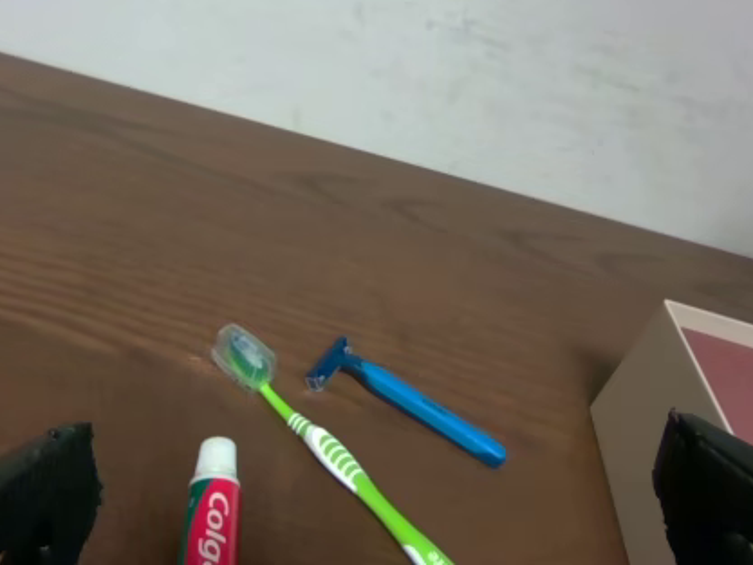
Relative to the gripper, the red toothpaste tube at (213, 486) is on the left.
Along the gripper's pointing direction, the blue razor handle at (383, 383) lies ahead of the fingertips by nineteen centimetres.
The toothbrush at (242, 356) appears at a camera distance of thirty-one centimetres.
Projected onto the approach axis, the distance from the fingertips to the red toothpaste tube at (213, 486) comes to ten centimetres.
For alignment with the toothbrush at (242, 356), the direction of travel is left.
From the hand camera's perspective, the red toothpaste tube at (213, 486) is offset from the gripper centerline by twelve centimetres down.
